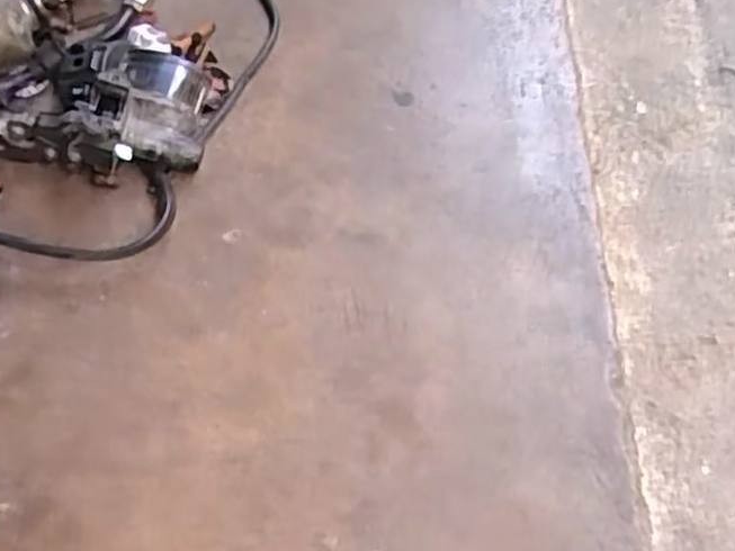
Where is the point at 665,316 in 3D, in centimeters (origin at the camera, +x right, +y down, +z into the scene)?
(16.9, 2.3, 45.9)

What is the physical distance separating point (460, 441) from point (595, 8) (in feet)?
1.123

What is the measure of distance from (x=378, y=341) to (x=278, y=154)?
0.145 meters

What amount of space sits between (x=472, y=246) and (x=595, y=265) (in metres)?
0.071

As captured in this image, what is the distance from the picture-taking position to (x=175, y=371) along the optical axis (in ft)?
1.446

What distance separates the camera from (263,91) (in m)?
0.534

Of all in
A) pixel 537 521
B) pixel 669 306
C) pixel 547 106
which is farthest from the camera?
pixel 547 106

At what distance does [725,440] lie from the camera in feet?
1.400

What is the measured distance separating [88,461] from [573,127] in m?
0.351

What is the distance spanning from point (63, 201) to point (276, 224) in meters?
0.142

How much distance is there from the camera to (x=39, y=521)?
1.326 ft

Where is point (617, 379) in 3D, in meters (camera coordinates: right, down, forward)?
(0.133, 0.055, 0.431)

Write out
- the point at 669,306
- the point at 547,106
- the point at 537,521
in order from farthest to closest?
the point at 547,106, the point at 669,306, the point at 537,521

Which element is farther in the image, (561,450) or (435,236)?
(435,236)

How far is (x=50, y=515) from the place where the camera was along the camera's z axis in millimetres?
405

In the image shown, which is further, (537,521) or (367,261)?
(367,261)

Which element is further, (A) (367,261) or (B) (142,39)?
(B) (142,39)

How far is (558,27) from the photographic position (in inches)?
21.42

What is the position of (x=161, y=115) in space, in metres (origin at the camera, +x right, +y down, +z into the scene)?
(-0.129, -0.100, 0.482)

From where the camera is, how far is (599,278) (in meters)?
0.460

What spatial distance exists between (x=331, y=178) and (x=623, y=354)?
0.658 feet

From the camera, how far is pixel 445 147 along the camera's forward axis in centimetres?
50.2

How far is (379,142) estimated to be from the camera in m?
0.505
